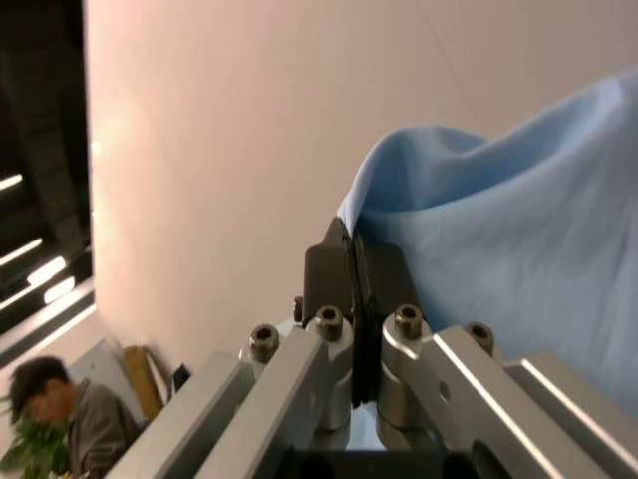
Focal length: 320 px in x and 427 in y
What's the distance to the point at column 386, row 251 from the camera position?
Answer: 124 millimetres.
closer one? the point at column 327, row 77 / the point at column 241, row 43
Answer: The point at column 327, row 77.
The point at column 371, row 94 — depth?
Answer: 767 millimetres.
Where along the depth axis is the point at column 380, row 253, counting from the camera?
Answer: 123 millimetres.
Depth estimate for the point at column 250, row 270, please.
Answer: 1428 millimetres.
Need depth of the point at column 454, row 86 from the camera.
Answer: 641 millimetres.
